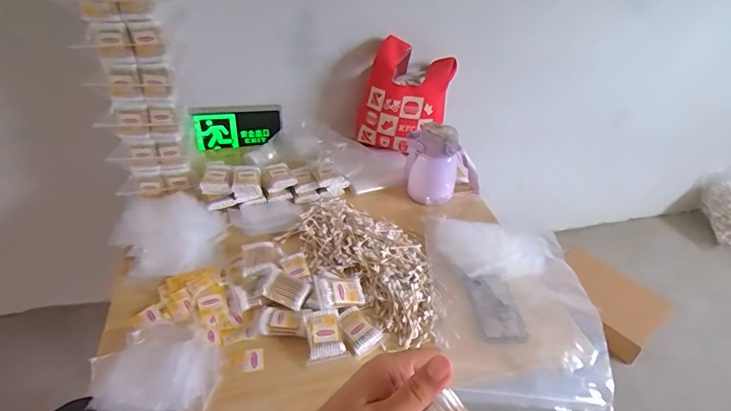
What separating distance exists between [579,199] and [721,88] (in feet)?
1.936

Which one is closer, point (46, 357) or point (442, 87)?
point (442, 87)

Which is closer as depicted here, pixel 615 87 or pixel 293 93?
pixel 293 93

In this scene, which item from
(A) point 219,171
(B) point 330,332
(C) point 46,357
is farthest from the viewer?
(C) point 46,357

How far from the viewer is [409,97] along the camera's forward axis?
101.7cm

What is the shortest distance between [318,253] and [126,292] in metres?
0.337

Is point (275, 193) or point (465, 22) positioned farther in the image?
point (465, 22)

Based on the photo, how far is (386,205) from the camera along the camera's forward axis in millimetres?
973

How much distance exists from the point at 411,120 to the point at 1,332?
1300 mm

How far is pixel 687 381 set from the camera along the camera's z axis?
115.7 centimetres

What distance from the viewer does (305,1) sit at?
37.65 inches

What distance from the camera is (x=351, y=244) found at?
82.7 cm

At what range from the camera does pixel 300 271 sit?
776 mm

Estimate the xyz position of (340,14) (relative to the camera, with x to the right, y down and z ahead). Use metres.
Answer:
(-0.059, -0.448, 1.040)

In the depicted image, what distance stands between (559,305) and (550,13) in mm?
1024

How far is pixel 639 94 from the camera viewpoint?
4.985ft

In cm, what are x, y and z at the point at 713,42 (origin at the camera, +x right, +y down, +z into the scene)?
(114.2, -53.5, 143.0)

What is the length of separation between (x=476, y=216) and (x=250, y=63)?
0.631 m

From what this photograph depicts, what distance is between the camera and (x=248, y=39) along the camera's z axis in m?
0.996

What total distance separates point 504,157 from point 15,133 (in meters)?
1.394

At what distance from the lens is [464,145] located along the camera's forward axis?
154.2 centimetres

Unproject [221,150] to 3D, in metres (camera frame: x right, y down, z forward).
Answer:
(-0.360, -0.137, 1.109)

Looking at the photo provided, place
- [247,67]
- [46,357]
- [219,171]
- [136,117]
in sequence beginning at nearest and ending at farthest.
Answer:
[136,117] → [219,171] → [247,67] → [46,357]
